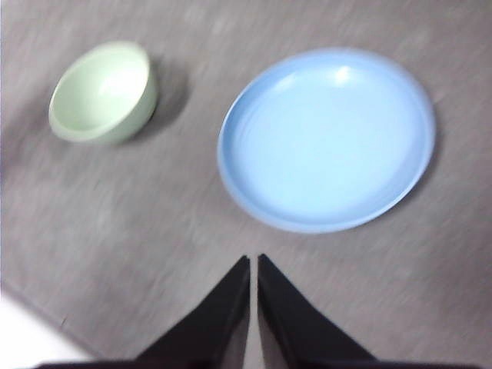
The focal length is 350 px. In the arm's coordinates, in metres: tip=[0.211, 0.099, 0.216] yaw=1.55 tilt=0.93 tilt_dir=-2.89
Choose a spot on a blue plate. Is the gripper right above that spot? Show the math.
Blue plate: pixel (327, 137)
Going straight down, the gripper lands at: (331, 329)
Offset right in the image ≈ 0.017 m
Offset up in the image ≈ 0.176 m
Image right, in the arm's axes = (cos(yaw), sin(yaw)) = (cos(1.55), sin(1.55)) = (0.021, 1.000)
Image up, in the arm's axes = (-sin(yaw), cos(yaw)) = (-1.000, 0.021)
Move = offset right × image right + offset up × image up = 0.017 × (0.021, 1.000) + 0.176 × (-1.000, 0.021) = (-0.176, 0.021) m
Goal = tip + move = (0.211, 0.099) + (-0.176, 0.021) = (0.035, 0.120) m
Length of the move = √((-0.176)² + 0.021²) = 0.177 m
Lined up (within 0.02 m)? 0.177 ≥ 0.02, so no
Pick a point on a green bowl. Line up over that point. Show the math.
Green bowl: pixel (104, 92)
Going straight down, the gripper lands at: (331, 329)
Offset right in the image ≈ -0.273 m
Offset up in the image ≈ 0.309 m
Image right, in the arm's axes = (cos(yaw), sin(yaw)) = (cos(1.55), sin(1.55)) = (0.021, 1.000)
Image up, in the arm's axes = (-sin(yaw), cos(yaw)) = (-1.000, 0.021)
Move = offset right × image right + offset up × image up = -0.273 × (0.021, 1.000) + 0.309 × (-1.000, 0.021) = (-0.315, -0.267) m
Goal = tip + move = (0.211, 0.099) + (-0.315, -0.267) = (-0.104, -0.168) m
Length of the move = √((-0.315)² + (-0.267)²) = 0.413 m
Already lined up (within 0.02 m)? 0.413 ≥ 0.02, so no
